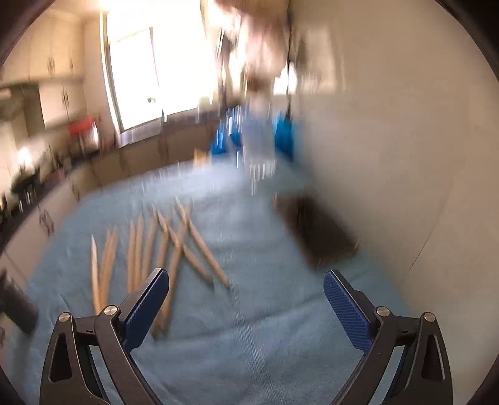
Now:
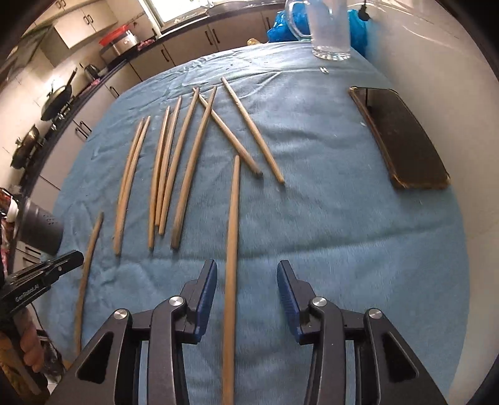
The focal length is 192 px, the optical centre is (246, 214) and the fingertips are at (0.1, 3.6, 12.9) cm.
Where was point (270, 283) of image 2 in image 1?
[228, 348]
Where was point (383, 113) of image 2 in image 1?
[301, 214]
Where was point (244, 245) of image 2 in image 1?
[206, 327]
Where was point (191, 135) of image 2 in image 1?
[155, 252]
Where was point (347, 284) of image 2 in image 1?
[285, 338]
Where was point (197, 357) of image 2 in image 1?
out of view
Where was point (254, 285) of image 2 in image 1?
[217, 351]
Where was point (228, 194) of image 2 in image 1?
[189, 296]
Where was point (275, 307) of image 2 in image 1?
[236, 363]
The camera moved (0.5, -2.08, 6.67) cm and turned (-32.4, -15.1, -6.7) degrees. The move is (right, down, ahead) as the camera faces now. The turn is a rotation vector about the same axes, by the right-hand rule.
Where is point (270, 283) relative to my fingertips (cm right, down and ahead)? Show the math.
Match in image 1: (228, 348)
Lens distortion: too large to triangulate
Depth by eye ≈ 12.9 cm
Right of the camera ≈ 1.7 cm
Down from the camera ≈ 4.9 cm
Offset = (right, down, depth) - fingertips = (1.7, 4.9, 12.9) - (0.1, 3.6, 12.9) = (1.6, 1.3, 0.0) cm
Between the fingers? maybe
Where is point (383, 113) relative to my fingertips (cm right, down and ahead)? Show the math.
Match in image 1: (301, 214)
Lens distortion: too large to triangulate
Depth by eye ≈ 15.6 cm
Right of the camera ≈ 15.9 cm
Down from the camera ≈ -11.8 cm
Offset = (right, down, depth) - fingertips = (15.9, -11.8, 15.6) - (0.1, 3.6, 12.9) = (15.8, -15.4, 2.7) cm
Between the fingers? no
